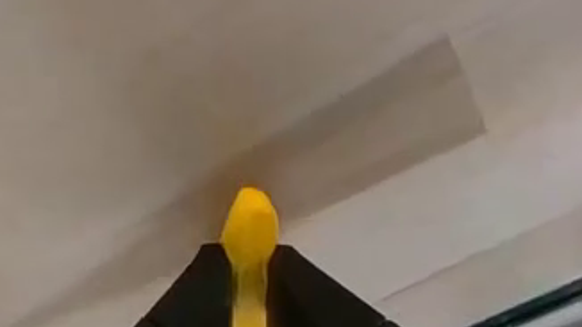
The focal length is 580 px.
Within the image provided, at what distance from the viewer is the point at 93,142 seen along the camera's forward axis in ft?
0.311

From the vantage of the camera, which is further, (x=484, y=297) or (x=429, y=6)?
(x=484, y=297)

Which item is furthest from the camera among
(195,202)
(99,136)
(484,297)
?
(484,297)

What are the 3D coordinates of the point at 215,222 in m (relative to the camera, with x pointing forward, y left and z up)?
(0.121, 0.016, -0.012)

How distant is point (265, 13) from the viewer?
0.086 metres

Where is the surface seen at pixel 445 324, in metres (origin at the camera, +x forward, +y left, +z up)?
(0.205, -0.052, -0.055)

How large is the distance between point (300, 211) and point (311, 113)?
29 mm

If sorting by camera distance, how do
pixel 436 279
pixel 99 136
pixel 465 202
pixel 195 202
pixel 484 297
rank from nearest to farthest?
pixel 99 136
pixel 195 202
pixel 465 202
pixel 436 279
pixel 484 297

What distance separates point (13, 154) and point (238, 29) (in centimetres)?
4.3

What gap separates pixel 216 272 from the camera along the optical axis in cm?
9.1

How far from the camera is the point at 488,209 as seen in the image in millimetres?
152

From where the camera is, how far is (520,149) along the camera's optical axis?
0.443 ft

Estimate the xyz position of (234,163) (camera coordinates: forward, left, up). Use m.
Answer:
(0.109, 0.011, 0.000)

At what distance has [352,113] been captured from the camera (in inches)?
4.27

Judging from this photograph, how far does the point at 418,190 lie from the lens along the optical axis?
135 millimetres

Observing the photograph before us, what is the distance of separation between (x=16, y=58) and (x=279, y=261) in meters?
0.053

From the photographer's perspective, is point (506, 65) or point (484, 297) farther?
point (484, 297)

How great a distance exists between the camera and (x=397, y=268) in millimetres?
162

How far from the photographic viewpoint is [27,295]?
0.399ft

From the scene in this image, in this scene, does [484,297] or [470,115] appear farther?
[484,297]

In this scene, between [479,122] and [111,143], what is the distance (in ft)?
0.240

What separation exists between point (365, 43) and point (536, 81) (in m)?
0.041
